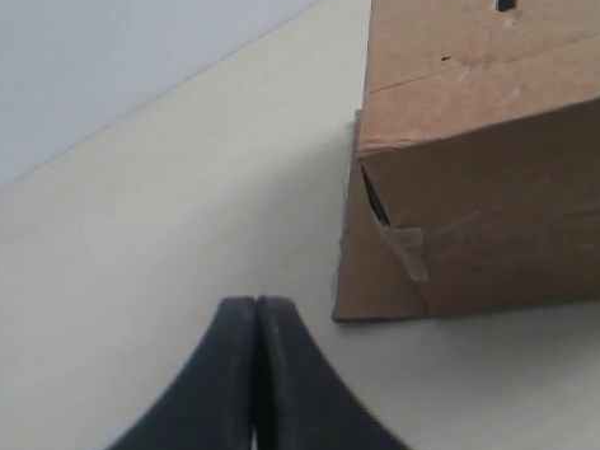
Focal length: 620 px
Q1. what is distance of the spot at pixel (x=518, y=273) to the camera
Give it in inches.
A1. 11.2

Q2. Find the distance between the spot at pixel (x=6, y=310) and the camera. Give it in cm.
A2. 50.4

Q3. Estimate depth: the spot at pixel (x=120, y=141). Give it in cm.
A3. 63.9

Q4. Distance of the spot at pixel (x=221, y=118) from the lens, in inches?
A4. 22.6

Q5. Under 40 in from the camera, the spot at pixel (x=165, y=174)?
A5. Yep

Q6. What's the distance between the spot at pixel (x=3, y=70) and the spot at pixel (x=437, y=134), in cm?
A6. 51.6

